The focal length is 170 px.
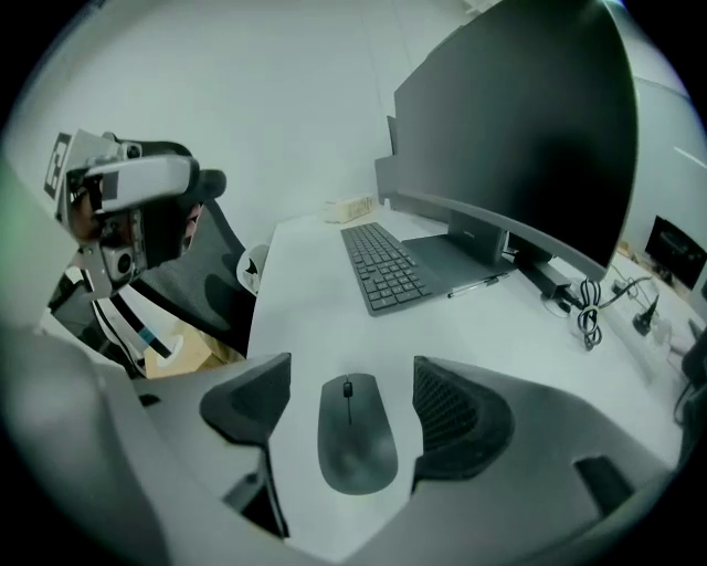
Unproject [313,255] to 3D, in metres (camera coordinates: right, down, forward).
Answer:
(-0.114, -0.060, 0.459)

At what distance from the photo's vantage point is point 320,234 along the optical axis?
24.11 inches

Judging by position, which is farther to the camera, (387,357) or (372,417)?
(387,357)

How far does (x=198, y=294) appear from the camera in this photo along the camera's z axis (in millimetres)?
292

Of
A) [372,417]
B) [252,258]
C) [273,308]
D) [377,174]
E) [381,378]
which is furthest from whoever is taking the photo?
[377,174]

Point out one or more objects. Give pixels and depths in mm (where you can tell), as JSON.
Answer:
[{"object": "black keyboard", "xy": [380, 265], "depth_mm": 329}, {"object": "dark monitor", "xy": [519, 121]}, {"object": "white desk", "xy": [305, 289], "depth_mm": 328}]

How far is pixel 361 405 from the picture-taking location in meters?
0.129

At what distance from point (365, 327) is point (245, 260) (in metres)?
0.484

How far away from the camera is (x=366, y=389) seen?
144 millimetres

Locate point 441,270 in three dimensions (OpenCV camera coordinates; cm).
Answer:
(16.6, -1.3, 29.5)

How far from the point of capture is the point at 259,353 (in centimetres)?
21.0

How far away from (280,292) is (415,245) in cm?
33.5

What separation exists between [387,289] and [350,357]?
0.410 ft

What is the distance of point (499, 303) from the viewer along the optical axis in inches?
8.51

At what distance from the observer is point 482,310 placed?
0.703 ft

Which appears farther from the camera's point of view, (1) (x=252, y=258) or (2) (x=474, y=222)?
(1) (x=252, y=258)

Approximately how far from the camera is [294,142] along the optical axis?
793 millimetres

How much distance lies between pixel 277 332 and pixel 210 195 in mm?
206
